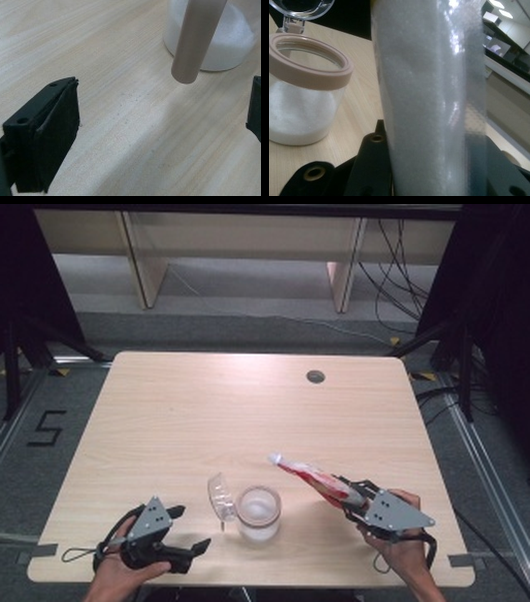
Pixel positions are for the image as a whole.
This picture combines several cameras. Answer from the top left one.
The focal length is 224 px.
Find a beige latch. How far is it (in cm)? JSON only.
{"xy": [198, 26], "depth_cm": 11.7}
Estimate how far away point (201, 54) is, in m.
0.129
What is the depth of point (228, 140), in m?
0.147
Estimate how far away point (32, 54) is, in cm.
18.5
